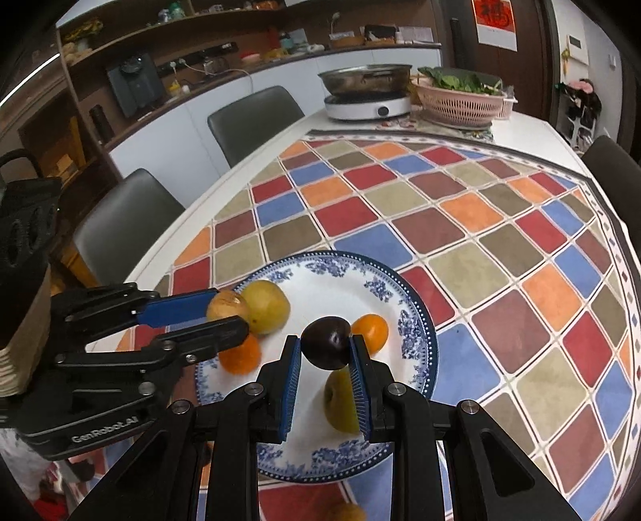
Which is nearer in depth, the blue-and-white plate at (417, 320) or the dark plum at (327, 348)? Format: JSON
=> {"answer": "dark plum"}
Find the depth of the surface at (445, 168). (in inches) Roughly is fine. Format: JSON
=> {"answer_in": 14}
How far is the surface at (342, 147) from me, looking through this camera (inches)? Roughly is fine. Format: JSON
=> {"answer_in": 18}
